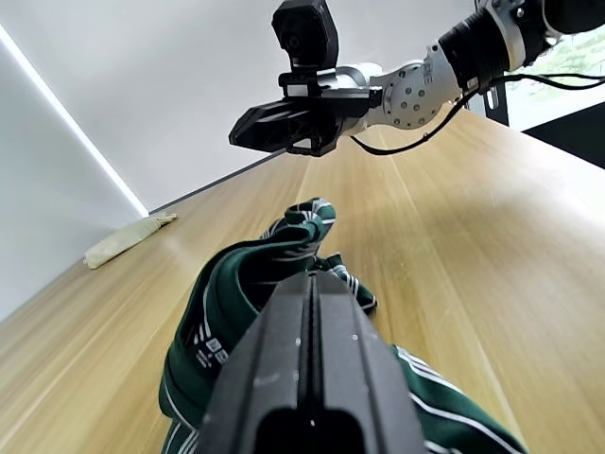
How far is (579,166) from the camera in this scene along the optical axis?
0.246m

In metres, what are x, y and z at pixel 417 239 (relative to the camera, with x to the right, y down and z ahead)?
(0.100, -0.006, 0.259)

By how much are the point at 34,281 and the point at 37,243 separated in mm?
98

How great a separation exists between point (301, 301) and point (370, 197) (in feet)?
1.049

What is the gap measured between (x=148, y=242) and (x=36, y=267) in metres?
0.352

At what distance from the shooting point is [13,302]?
2.127 ft

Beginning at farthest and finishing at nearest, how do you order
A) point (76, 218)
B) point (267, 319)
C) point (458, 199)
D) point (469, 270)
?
1. point (76, 218)
2. point (458, 199)
3. point (469, 270)
4. point (267, 319)

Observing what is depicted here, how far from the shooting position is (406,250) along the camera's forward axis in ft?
0.835

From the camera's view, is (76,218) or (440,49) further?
(76,218)

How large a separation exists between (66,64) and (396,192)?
1016mm

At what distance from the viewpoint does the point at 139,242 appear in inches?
25.19

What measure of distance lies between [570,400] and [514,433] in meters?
0.028

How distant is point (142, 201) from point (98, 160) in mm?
177

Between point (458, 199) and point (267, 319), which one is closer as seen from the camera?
point (267, 319)

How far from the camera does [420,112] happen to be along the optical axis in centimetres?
28.5

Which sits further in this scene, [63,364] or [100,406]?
[63,364]

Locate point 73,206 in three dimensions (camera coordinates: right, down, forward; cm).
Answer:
(-67.7, -11.5, 82.9)

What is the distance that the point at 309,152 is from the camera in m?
0.267

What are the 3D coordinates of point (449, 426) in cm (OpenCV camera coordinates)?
(4.8, 6.1, 9.7)

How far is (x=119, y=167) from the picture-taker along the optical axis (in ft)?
3.159

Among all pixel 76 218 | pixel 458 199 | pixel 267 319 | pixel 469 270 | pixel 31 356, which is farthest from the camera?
pixel 76 218

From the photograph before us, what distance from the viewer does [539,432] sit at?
0.115 m

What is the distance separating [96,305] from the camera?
0.424 m
